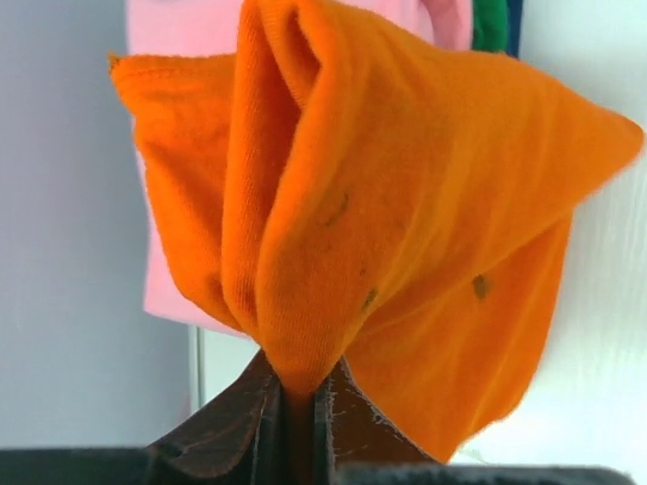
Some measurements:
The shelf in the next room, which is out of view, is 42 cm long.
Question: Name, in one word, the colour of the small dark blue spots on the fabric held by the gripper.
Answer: Brown

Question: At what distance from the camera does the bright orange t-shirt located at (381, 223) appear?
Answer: ~4.3 inches

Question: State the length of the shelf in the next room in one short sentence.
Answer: The shelf in the next room is 42 cm long.

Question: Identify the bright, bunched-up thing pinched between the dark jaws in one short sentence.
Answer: It is a piece of orange fabric, possibly a garment.

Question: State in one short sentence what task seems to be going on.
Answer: The gripper seems to be picking up or moving a piece of fabric, perhaps to sort or fold it.

